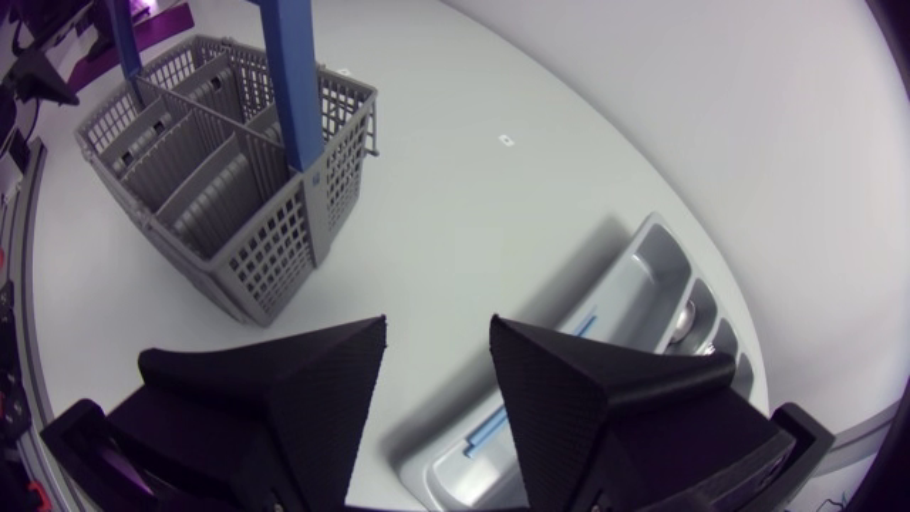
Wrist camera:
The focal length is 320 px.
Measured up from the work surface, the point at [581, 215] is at 0 cm.
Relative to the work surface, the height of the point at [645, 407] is 20 cm.
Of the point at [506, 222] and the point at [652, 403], the point at [652, 403] is higher.
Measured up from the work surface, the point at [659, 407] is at 20 cm.
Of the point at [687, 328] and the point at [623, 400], the point at [687, 328] is lower.
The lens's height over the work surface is 24 cm.
